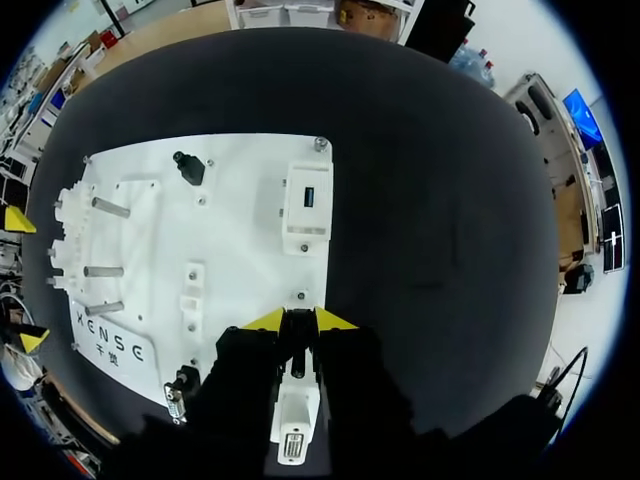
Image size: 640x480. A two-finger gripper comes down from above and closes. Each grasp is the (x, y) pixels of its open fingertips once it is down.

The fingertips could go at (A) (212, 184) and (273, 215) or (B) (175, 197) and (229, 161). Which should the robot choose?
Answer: B

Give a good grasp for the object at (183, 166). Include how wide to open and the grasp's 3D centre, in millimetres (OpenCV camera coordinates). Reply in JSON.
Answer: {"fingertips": [[171, 172], [232, 180]], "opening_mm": 53, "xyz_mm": [-75, -40, 128]}

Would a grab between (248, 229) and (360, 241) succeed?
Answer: Yes

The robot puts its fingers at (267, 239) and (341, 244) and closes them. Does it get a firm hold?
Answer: Yes

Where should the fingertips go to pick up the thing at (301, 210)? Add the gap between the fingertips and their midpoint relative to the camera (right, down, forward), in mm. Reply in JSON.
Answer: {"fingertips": [[269, 202], [345, 209]], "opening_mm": 50, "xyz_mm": [-1, -18, 136]}

